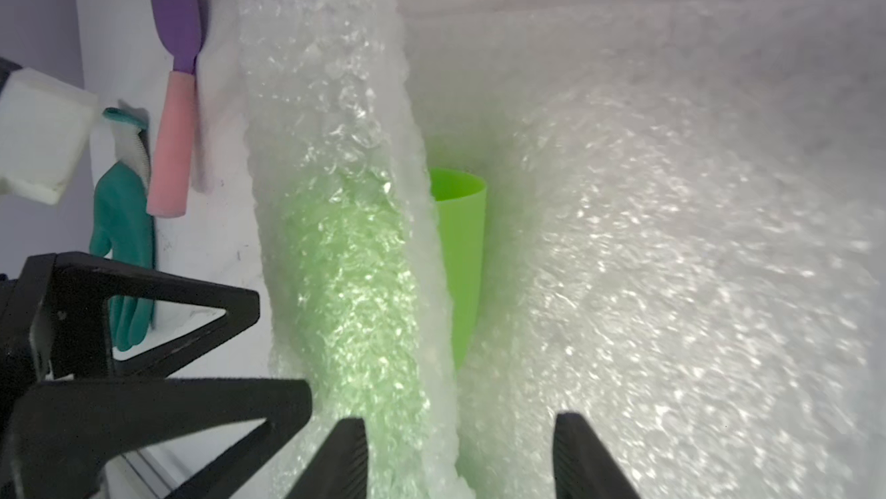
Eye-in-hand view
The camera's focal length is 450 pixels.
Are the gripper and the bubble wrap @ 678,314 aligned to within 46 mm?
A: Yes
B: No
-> B: No
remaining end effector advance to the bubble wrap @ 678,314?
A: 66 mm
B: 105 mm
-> A: 66 mm
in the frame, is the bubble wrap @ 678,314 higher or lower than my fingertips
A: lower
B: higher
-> B: higher
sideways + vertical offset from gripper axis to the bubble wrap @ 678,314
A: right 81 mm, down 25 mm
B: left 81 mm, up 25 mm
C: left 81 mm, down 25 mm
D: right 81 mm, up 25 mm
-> A: right 81 mm, down 25 mm
